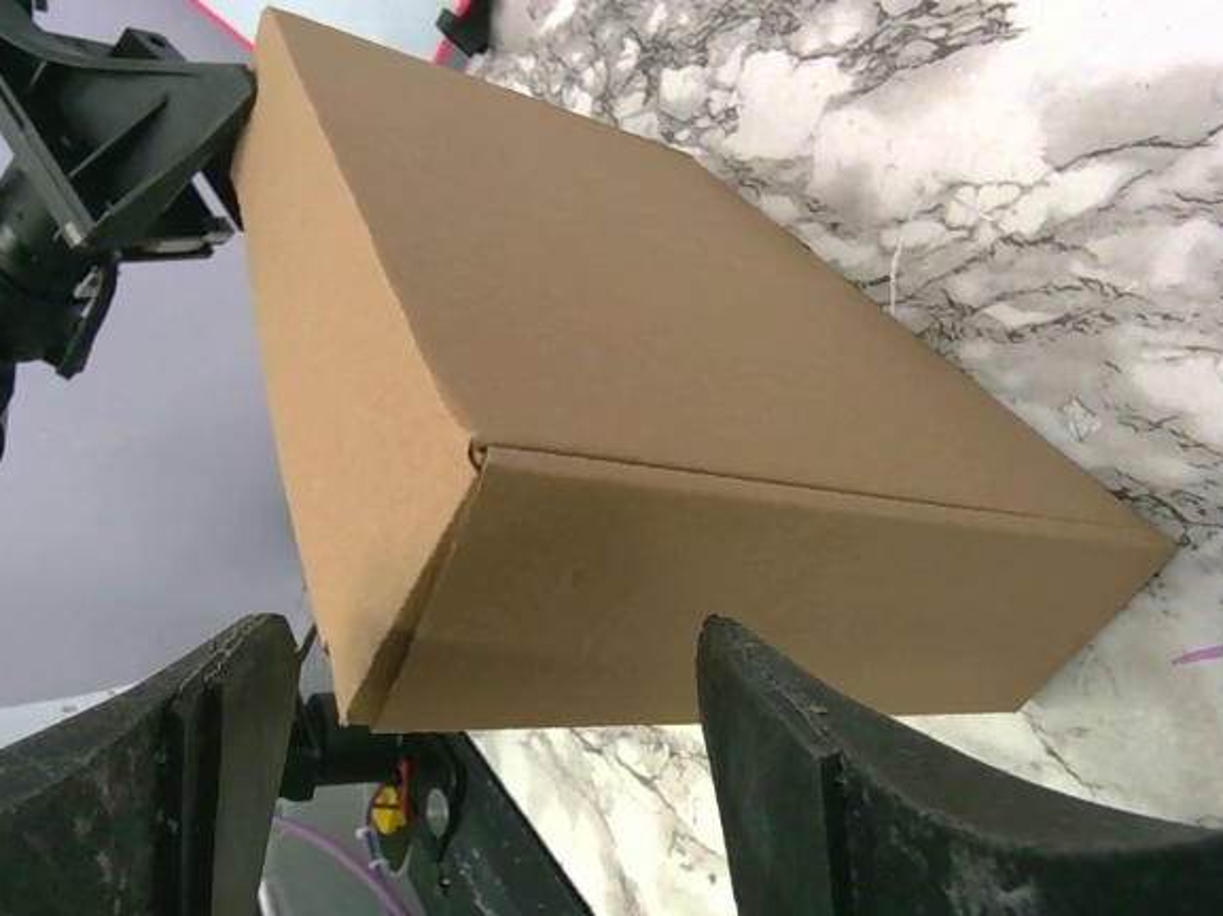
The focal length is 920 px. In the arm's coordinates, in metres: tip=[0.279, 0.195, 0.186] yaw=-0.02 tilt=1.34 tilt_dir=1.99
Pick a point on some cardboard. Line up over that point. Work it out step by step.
Cardboard: at (624, 439)
Going straight down, the gripper lands at: (554, 633)
Gap right in the picture ≈ 0.017 m
Gap up in the picture ≈ 0.029 m
Picture right, in the arm's axes = (cos(yaw), sin(yaw)) = (cos(-0.02), sin(-0.02)) = (1.000, -0.020)
Picture up, in the arm's axes = (-sin(yaw), cos(yaw)) = (0.020, 1.000)
Move = gap right × picture right + gap up × picture up = 0.017 × (1.000, -0.020) + 0.029 × (0.020, 1.000) = (0.018, 0.029) m
Goal = tip + move = (0.279, 0.195) + (0.018, 0.029) = (0.297, 0.224) m
Length of the move = √(0.018² + 0.029²) = 0.034 m
Lined up already (within 0.02 m)? 0.034 ≥ 0.02, so no
